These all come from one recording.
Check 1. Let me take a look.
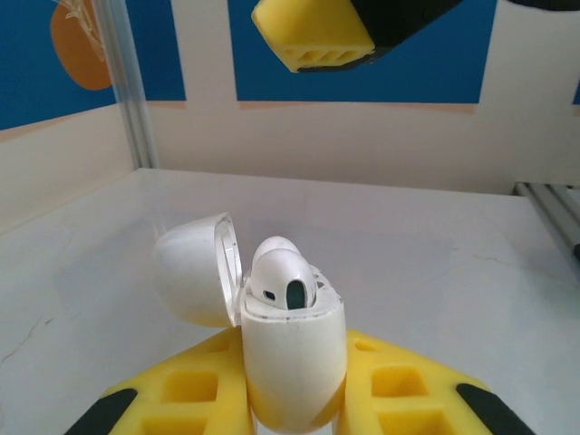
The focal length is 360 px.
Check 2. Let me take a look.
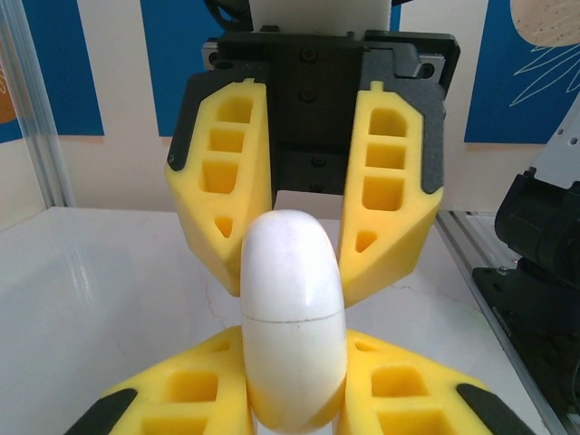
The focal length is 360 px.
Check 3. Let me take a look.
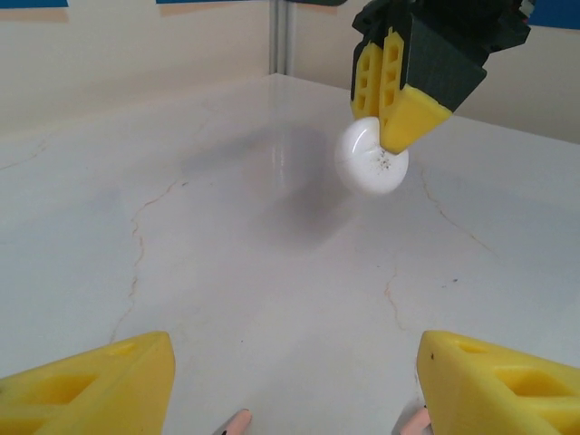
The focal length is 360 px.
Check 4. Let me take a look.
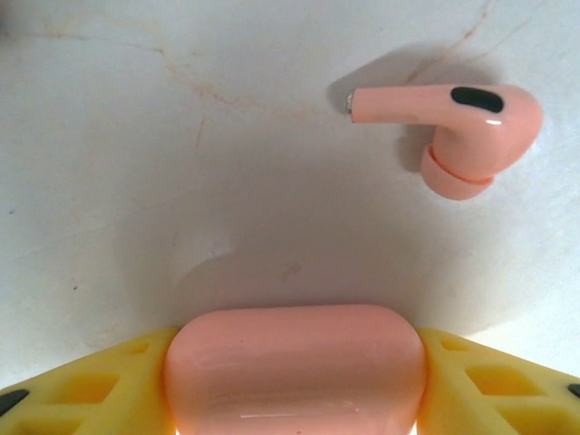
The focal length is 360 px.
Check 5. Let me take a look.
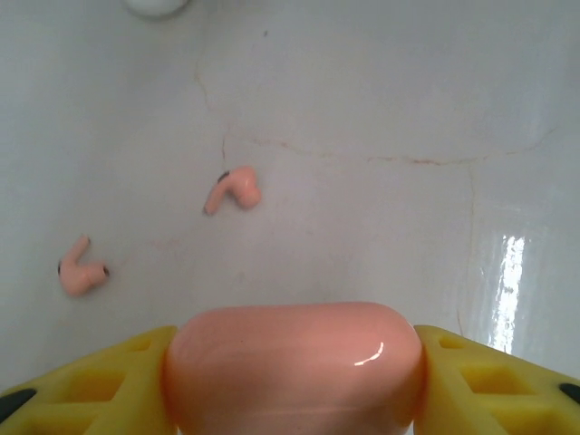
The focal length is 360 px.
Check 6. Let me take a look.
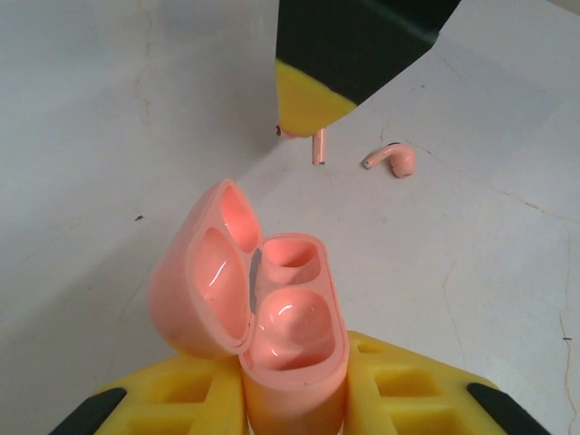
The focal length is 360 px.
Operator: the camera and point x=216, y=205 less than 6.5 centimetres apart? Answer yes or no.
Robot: no
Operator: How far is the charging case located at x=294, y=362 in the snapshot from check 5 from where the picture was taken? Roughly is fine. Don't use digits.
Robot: seven centimetres
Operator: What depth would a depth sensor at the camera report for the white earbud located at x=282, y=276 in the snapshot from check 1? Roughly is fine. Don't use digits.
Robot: seven centimetres
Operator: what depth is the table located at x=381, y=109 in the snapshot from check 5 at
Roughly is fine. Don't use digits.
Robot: twenty centimetres
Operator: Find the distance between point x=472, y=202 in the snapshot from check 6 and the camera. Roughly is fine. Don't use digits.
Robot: twenty-three centimetres
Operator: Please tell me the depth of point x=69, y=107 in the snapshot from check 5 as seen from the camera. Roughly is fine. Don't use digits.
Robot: twenty-three centimetres
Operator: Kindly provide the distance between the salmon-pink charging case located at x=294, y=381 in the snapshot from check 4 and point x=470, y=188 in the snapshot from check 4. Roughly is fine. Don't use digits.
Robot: five centimetres
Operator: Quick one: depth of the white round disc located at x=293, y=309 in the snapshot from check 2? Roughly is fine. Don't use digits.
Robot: six centimetres
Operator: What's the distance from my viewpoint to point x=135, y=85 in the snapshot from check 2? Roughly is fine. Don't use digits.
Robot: sixty-three centimetres
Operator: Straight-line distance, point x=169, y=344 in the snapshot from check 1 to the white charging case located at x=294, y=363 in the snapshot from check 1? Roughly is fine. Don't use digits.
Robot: twenty-seven centimetres
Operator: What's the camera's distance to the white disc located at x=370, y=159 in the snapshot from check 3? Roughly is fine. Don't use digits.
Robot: twenty-one centimetres
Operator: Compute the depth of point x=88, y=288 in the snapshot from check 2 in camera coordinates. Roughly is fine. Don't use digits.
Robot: forty-three centimetres
